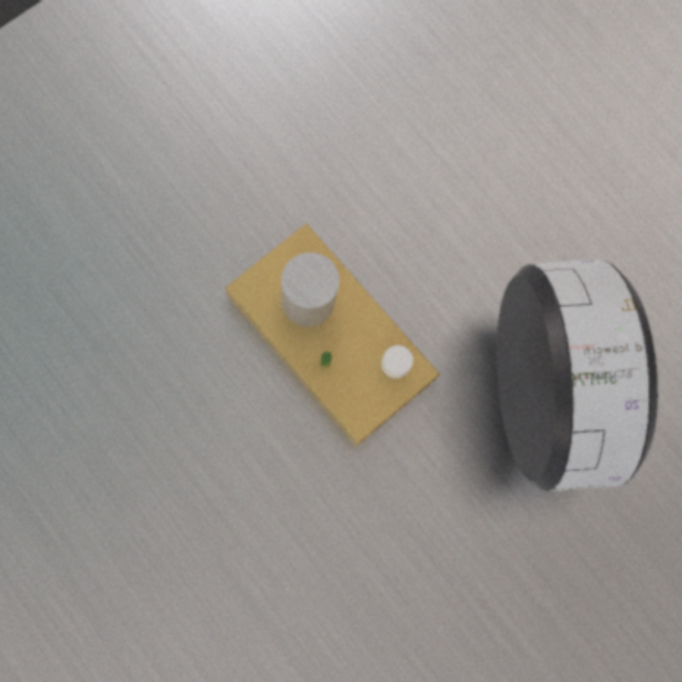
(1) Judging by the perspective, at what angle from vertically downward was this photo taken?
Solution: 13 deg.
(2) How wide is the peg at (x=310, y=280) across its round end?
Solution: 2 cm.
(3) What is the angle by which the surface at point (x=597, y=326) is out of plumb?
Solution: 78 deg.
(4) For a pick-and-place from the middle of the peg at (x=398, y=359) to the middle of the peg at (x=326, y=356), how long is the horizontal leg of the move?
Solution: 3 cm.
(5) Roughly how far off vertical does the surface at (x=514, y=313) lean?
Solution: 0 deg.
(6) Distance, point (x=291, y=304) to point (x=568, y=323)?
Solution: 10 cm.
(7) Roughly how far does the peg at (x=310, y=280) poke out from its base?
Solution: 3 cm.
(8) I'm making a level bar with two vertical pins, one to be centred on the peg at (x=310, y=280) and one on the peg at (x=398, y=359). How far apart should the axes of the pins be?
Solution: 4 cm.
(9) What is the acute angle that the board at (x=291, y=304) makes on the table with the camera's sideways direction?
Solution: 49 deg.
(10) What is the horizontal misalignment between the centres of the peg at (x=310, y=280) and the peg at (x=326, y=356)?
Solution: 3 cm.
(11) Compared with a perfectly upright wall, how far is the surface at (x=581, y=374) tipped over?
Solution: 81 deg.
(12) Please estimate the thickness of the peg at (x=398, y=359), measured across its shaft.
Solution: 1 cm.
